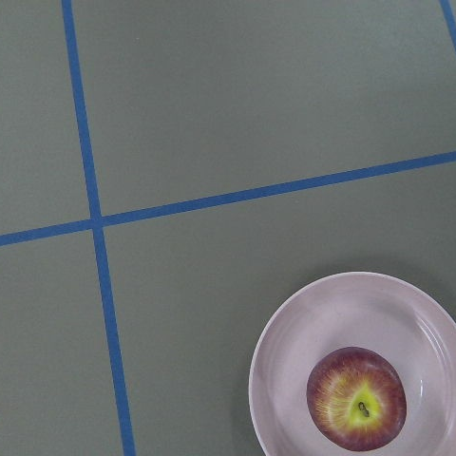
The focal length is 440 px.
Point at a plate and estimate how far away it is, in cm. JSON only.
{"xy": [371, 311], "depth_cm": 41.5}
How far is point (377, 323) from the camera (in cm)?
41.3
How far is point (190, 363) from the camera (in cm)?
40.3
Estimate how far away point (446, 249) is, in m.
0.435
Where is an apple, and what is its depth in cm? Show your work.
Location: (357, 404)
Edges: (311, 414), (401, 384)
Size in pixels = sqrt((401 - 311)**2 + (414 - 384)**2) = 95 px
Actual size ~ 7.3 cm
Depth = focal length * actual size / size in pixels = 440 * 7.3 / 95 = 33.8 cm
